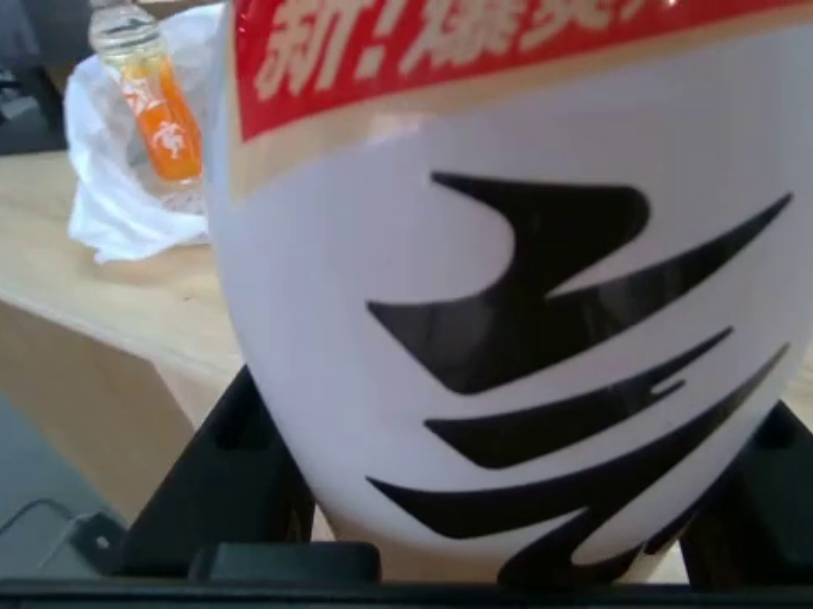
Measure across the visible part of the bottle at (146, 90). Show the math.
Physical size ≈ 5.6 cm
Opposite edges: (127, 100), (175, 76)
Apparent size = sqrt((175 - 127)^2 + (100 - 76)^2) = 54 px
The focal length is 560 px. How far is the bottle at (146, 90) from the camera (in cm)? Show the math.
Depth = focal length * physical size / apparent size = 560 * 5.6 / 54 = 58.1 cm
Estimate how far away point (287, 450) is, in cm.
8.2
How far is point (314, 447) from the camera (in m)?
0.071
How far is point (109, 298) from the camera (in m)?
0.503
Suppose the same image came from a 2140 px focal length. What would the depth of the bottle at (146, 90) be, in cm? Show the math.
Depth = focal length * physical size / apparent size = 2140 * 5.6 / 54 = 221.9 cm
